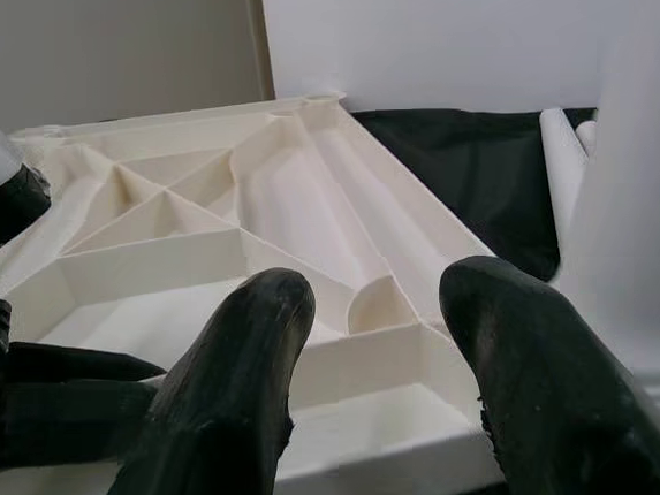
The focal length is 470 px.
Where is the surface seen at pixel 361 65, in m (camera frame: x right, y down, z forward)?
(0.036, -0.213, 0.532)

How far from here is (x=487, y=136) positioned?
44.4 centimetres

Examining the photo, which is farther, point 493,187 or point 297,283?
point 493,187

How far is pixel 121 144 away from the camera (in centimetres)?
48.3

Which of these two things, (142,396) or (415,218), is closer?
(142,396)

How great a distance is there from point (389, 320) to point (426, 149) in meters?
0.27

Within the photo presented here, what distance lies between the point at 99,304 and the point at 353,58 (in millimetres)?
399

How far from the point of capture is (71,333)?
247 millimetres

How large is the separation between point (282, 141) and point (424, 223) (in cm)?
24.0

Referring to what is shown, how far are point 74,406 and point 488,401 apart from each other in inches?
5.06

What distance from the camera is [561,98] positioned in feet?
1.53

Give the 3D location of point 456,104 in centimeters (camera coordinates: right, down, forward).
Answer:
(14.2, -16.1, 51.0)

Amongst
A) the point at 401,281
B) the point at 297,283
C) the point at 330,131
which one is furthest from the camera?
the point at 330,131

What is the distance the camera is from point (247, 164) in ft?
1.34

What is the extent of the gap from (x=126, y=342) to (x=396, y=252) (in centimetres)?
14.7

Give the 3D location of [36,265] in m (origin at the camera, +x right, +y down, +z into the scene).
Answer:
(-0.171, 0.010, 0.270)

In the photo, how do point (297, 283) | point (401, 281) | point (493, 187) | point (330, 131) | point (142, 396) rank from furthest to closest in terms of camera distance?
point (330, 131), point (493, 187), point (401, 281), point (142, 396), point (297, 283)

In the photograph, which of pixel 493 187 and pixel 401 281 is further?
pixel 493 187

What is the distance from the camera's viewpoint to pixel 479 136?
17.59 inches

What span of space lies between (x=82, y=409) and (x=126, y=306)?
0.12 meters

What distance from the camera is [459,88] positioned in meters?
0.50

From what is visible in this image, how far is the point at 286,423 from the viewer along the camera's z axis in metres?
0.08

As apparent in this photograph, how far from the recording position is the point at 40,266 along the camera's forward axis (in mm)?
258
